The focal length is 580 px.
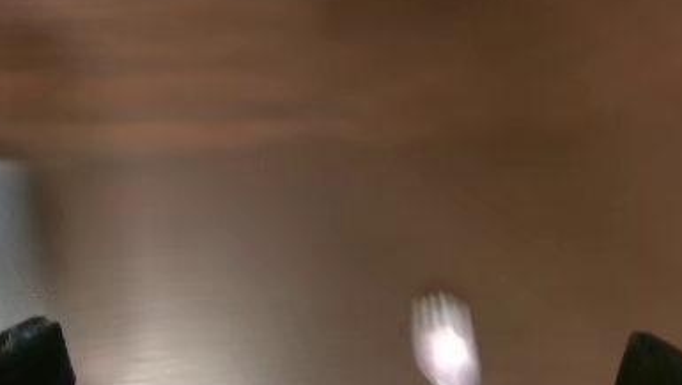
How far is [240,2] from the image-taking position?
309mm

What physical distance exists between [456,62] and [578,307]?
16.3 centimetres

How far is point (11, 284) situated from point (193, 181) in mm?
109

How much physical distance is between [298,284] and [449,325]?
0.299ft

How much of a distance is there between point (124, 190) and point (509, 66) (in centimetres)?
22.7

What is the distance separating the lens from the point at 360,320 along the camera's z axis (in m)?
0.33

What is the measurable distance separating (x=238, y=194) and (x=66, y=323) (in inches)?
4.50

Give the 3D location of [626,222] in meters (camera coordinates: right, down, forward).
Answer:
(0.172, 0.018, 0.349)

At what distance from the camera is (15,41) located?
0.966ft

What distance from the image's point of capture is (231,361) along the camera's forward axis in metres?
0.32

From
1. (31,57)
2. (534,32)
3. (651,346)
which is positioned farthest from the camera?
(534,32)

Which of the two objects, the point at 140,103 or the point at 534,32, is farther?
the point at 534,32

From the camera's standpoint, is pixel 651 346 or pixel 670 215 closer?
pixel 651 346

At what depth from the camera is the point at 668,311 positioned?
0.36m

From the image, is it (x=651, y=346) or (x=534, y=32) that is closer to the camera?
(x=651, y=346)

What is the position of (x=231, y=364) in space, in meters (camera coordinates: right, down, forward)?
(-0.061, 0.095, 0.322)

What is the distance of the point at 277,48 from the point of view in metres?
0.31

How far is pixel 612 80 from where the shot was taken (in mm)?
342

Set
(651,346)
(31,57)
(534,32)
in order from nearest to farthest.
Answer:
1. (651,346)
2. (31,57)
3. (534,32)

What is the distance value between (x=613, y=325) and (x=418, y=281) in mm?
126

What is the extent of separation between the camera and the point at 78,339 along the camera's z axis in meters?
0.31

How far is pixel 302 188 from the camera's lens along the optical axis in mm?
321

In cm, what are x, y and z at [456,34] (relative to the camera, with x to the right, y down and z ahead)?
(6.6, -9.1, 32.7)
